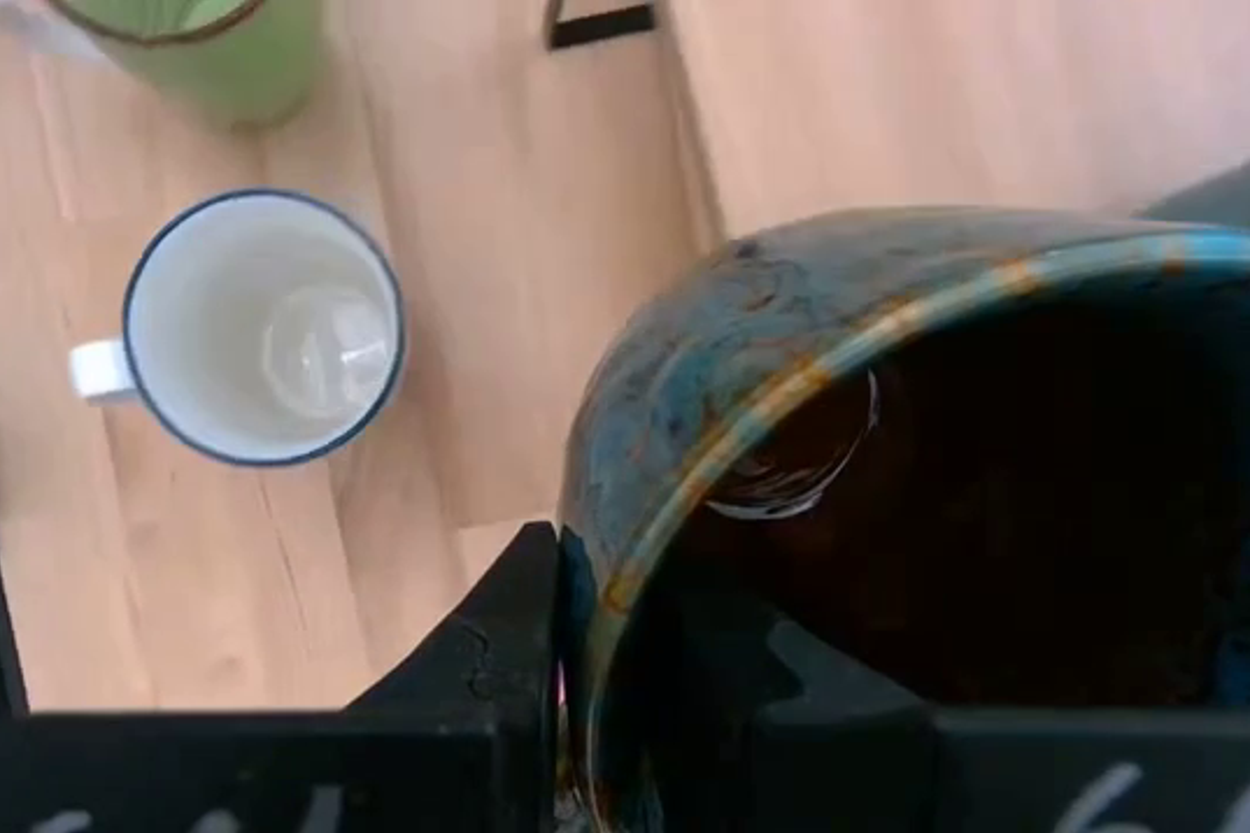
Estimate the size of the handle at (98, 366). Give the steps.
True size: about 2.0 cm
Endpoints: (92, 342), (107, 401)
Apparent size = sqrt((107 - 92)^2 + (401 - 342)^2) = 61 px
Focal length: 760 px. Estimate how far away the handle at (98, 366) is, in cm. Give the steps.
Depth = focal length * true size / apparent size = 760 * 2.0 / 61 = 24.9 cm
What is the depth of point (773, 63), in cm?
20.1
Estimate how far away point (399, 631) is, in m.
0.34
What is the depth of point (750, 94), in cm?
20.1
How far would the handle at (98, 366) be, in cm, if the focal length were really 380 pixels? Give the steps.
Depth = focal length * true size / apparent size = 380 * 2.0 / 61 = 12.5 cm
